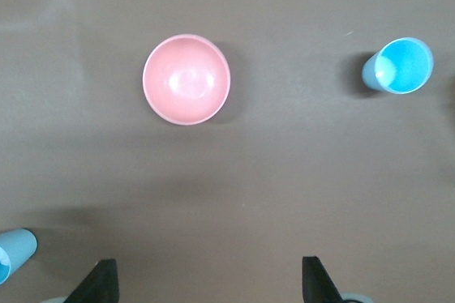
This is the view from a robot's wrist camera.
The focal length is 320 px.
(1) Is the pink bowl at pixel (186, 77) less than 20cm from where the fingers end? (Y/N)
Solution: N
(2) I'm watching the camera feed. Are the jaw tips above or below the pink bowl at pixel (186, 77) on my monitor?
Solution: below
